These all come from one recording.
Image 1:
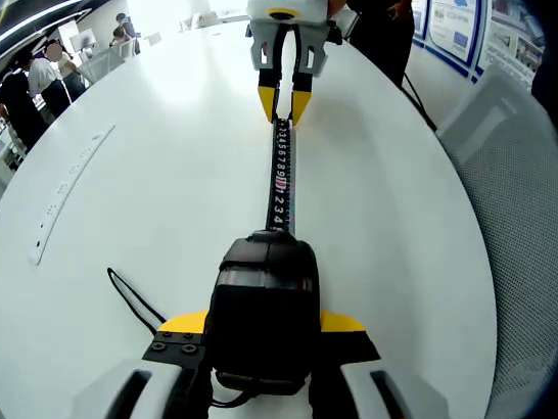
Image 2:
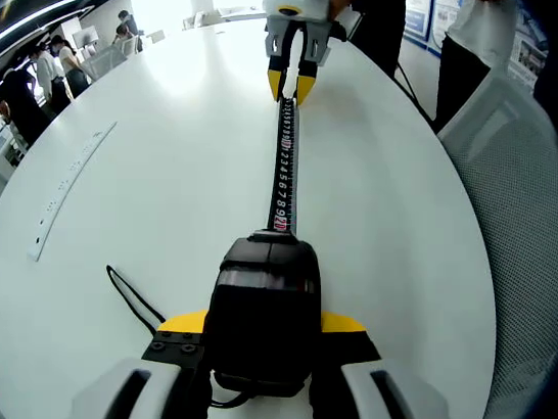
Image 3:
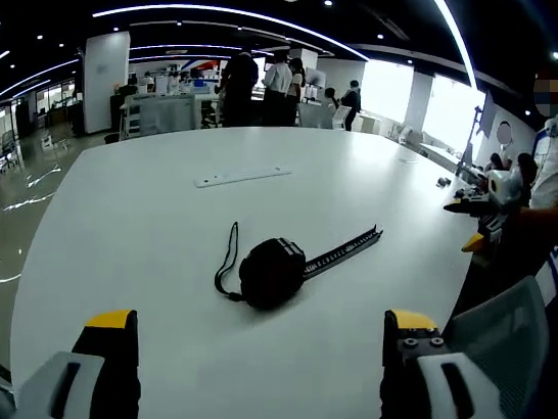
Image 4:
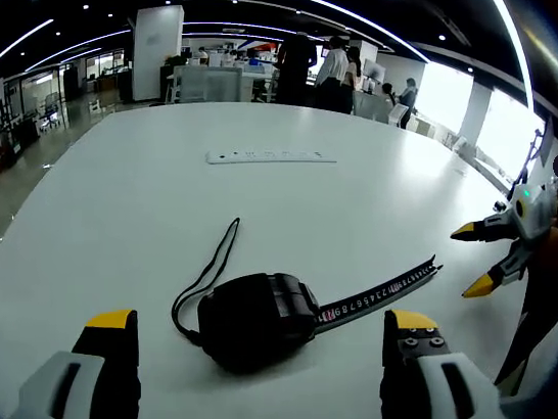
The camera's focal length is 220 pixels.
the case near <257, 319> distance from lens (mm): 109
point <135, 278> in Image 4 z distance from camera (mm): 184
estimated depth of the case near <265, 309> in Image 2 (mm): 67
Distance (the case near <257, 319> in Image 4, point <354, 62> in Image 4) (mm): 3189
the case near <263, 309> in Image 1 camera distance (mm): 67
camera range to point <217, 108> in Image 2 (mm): 290
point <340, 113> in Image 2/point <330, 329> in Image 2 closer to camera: point <330, 329> in Image 2
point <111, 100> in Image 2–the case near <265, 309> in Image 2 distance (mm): 628
